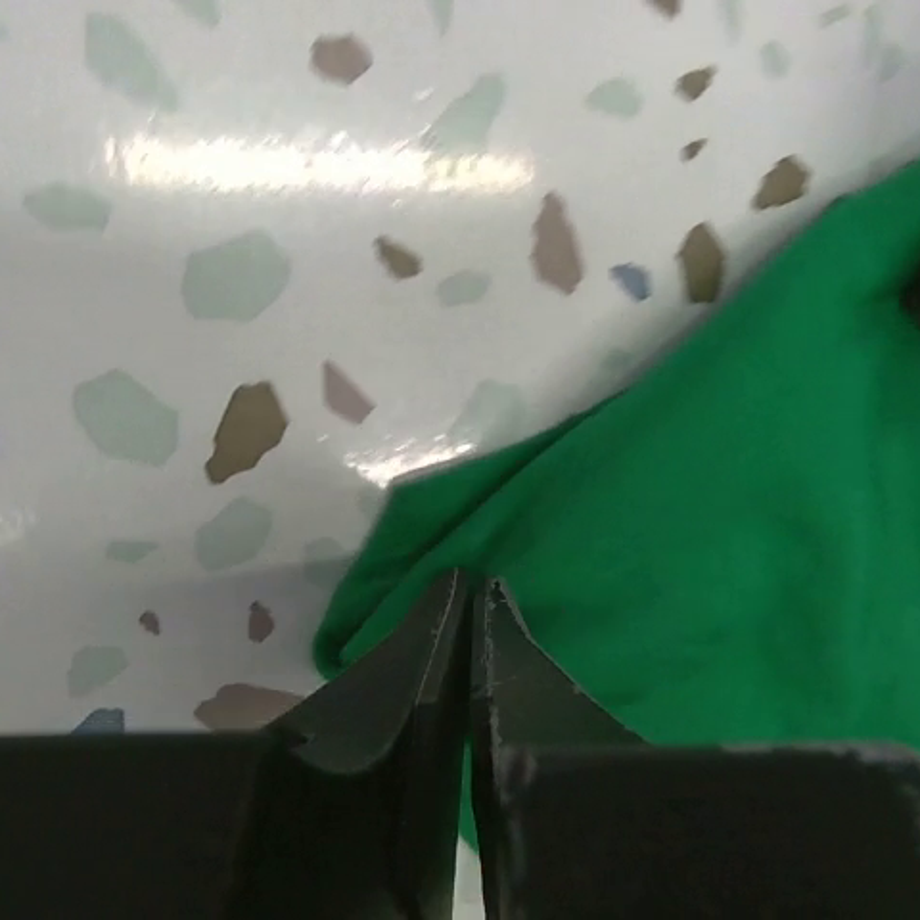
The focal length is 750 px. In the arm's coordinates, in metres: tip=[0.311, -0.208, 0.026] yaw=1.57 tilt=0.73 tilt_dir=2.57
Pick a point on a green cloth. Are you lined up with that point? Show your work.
Green cloth: at (830, 531)
Going straight down, the gripper lands at: (437, 559)
Error right in the image ~ 0.092 m
Error up in the image ~ 0.001 m
Image right, in the arm's axes = (cos(yaw), sin(yaw)) = (cos(1.57), sin(1.57)) = (0.001, 1.000)
Image up, in the arm's axes = (-sin(yaw), cos(yaw)) = (-1.000, 0.001)
Move = error right * image right + error up * image up = 0.092 * (0.001, 1.000) + 0.001 * (-1.000, 0.001) = (-0.001, 0.092) m
New position = tip + move = (0.311, -0.208) + (-0.001, 0.092) = (0.310, -0.116) m
Distance to move = sqrt((-0.001)**2 + 0.092**2) = 0.092 m
Lined up (within 0.02 m)? 0.092 >= 0.02, so no
